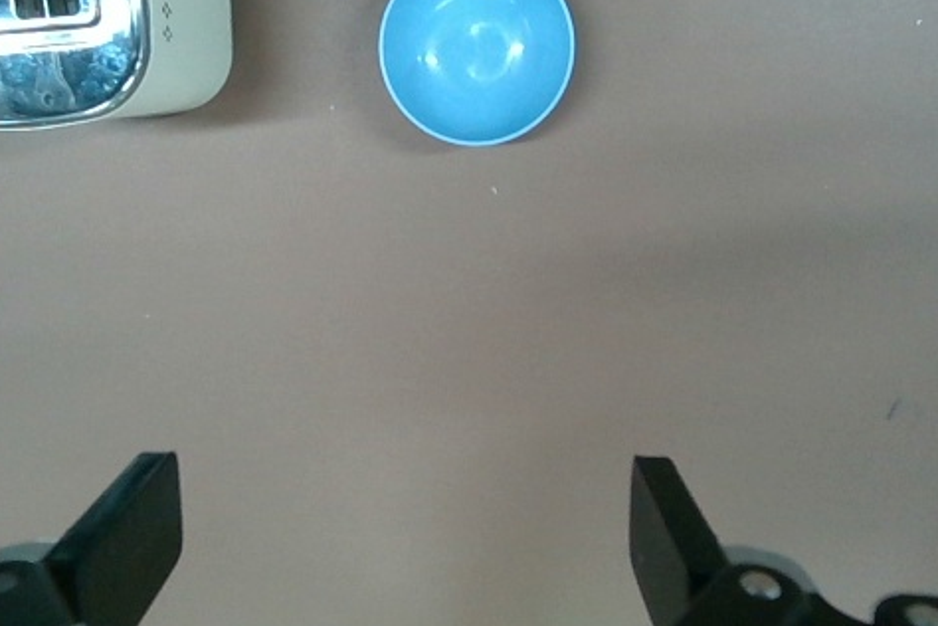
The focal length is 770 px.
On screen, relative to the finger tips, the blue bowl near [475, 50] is higher.
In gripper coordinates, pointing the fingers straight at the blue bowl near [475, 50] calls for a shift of 26 millimetres to the right and 146 millimetres up.
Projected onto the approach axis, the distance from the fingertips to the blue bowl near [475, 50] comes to 416 millimetres.
